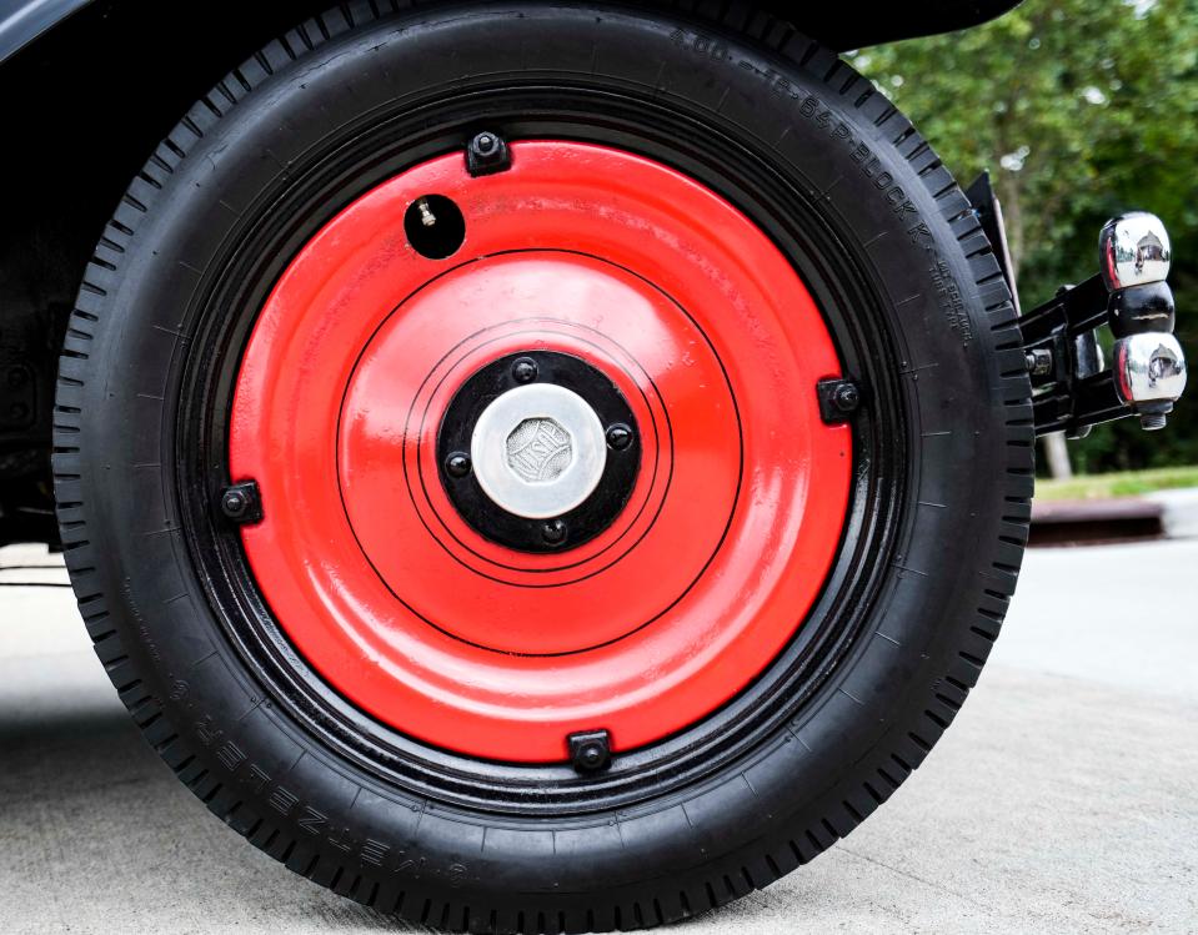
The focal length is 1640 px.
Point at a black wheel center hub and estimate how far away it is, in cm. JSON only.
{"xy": [540, 451], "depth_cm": 115.7}
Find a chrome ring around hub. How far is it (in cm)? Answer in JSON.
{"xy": [539, 451], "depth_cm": 115.7}
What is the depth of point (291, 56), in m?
1.157
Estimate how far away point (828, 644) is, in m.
1.158
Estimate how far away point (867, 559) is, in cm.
116.3
